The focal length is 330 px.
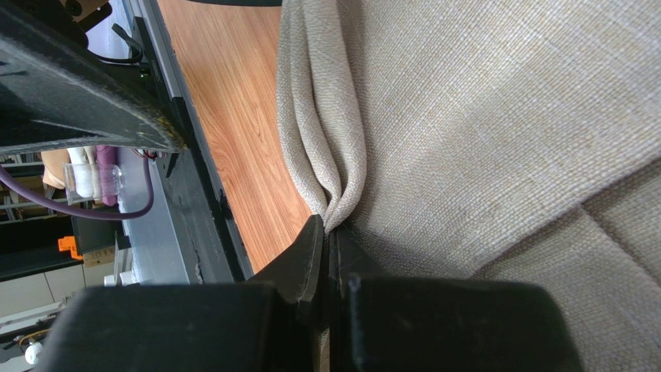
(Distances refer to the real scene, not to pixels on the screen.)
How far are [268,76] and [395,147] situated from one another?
107 mm

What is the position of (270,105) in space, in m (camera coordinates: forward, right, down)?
(0.197, -0.033, -0.047)

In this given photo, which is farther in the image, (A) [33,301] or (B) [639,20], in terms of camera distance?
(A) [33,301]

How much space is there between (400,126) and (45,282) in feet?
14.324

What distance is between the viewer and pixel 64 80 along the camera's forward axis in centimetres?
7.3

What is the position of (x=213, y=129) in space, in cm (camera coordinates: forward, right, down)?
(27.3, -9.3, -4.5)

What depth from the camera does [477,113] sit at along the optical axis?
95mm

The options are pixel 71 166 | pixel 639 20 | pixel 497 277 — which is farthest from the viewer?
pixel 71 166

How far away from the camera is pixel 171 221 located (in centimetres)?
40.4

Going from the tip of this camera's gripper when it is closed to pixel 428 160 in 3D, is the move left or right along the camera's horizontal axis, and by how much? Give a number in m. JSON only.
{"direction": "right", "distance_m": 0.034}

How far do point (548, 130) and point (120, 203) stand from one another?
2.848ft

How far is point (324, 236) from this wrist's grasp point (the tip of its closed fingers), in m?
0.031

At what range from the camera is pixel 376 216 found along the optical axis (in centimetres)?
12.9

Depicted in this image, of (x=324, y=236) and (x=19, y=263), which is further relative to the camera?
(x=19, y=263)

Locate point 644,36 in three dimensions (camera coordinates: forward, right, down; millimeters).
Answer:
(67, 65, -30)

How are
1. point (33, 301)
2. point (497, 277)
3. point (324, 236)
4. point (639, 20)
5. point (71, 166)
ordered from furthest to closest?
point (33, 301), point (71, 166), point (324, 236), point (497, 277), point (639, 20)

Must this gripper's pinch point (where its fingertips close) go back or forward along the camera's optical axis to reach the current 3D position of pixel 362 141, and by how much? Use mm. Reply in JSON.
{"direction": "back", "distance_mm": 19}

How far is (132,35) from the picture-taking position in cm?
42.9

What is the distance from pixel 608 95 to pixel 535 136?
0.016 meters

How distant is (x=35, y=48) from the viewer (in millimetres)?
70

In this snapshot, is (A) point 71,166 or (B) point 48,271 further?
(B) point 48,271

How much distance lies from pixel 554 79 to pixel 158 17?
0.406 m

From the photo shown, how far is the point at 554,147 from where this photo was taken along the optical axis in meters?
0.081

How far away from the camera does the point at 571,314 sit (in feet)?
0.269

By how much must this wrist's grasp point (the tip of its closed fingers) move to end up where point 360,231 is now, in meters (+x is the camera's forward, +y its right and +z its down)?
(-0.013, 0.015, 0.002)

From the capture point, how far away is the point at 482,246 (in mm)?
97

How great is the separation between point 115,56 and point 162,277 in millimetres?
386
